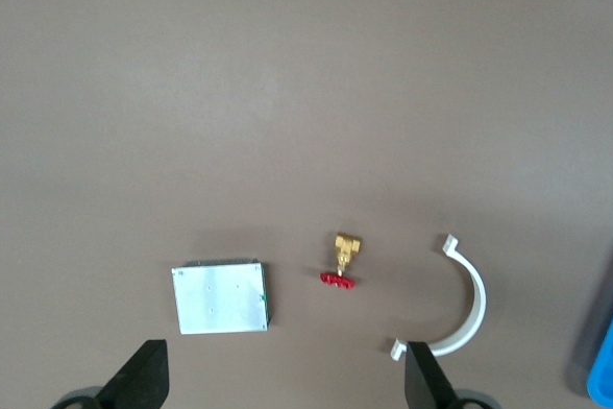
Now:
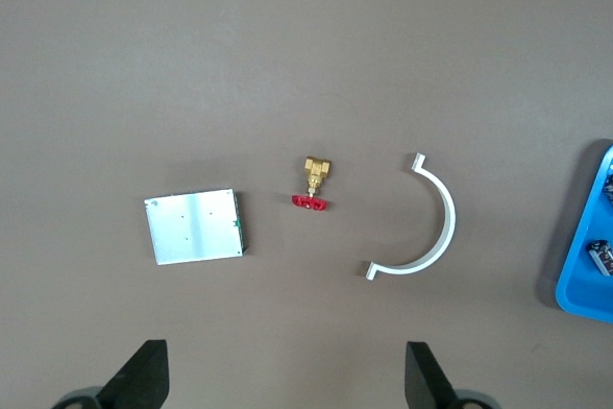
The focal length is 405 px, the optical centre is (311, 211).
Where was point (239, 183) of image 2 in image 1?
[267, 253]
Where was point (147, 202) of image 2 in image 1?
[174, 272]
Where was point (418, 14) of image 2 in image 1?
[457, 97]
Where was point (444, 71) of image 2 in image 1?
[481, 154]
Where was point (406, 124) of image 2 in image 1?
[439, 205]
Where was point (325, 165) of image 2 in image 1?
[356, 243]
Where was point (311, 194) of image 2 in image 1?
[339, 272]
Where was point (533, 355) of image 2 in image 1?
out of view
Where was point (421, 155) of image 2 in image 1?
[454, 239]
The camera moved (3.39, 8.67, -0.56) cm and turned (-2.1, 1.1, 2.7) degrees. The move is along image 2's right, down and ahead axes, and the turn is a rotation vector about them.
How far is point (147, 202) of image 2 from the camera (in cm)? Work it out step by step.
Match in image 1: (174, 272)
Lens distortion: small
With the camera's turn undone = (174, 272) rotated by (2.1, -1.1, -2.7) degrees = (169, 264)
Disparity in y = 264 - 202 = 62 px
Pixels from centre = 264 - 211 = 53 px
Depth = (focal length * move down - pixels from centre * move ahead) / disparity = (405 * 8.67 - 53 * (-0.56)) / 62 = (3511.35 - (-29.68)) / 62 = 3541.03 / 62 = 57.1 cm
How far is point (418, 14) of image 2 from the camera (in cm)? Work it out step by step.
Match in image 1: (457, 97)
Lens distortion: small
With the camera's turn undone = (457, 97) rotated by (2.1, -1.1, -2.7) degrees = (444, 75)
Disparity in y = 75 - 14 = 61 px
Pixels from centre = 75 - 211 = -136 px
Depth = (focal length * move down - pixels from centre * move ahead) / disparity = (405 * 8.67 - (-136) * (-0.56)) / 61 = (3511.35 - 76.16) / 61 = 3435.19 / 61 = 56.3 cm
